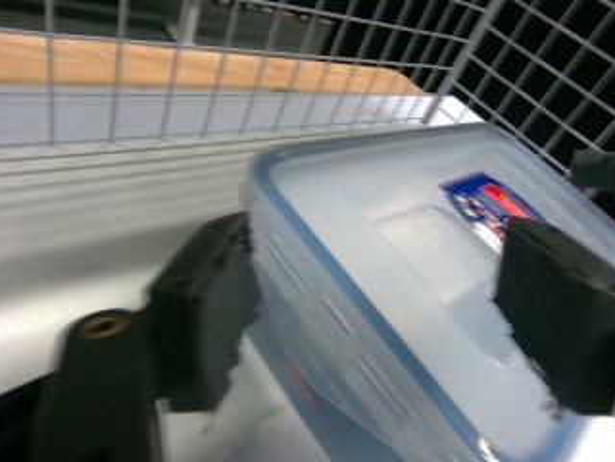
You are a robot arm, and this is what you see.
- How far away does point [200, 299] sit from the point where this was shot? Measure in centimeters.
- roughly 7.0 centimeters
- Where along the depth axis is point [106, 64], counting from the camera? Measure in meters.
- roughly 0.269 meters
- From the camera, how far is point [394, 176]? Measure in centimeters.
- roughly 16.4 centimeters
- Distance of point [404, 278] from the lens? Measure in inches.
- roughly 5.0 inches
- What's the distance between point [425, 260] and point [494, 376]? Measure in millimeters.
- roughly 40 millimeters
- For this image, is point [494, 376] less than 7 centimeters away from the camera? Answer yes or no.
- no
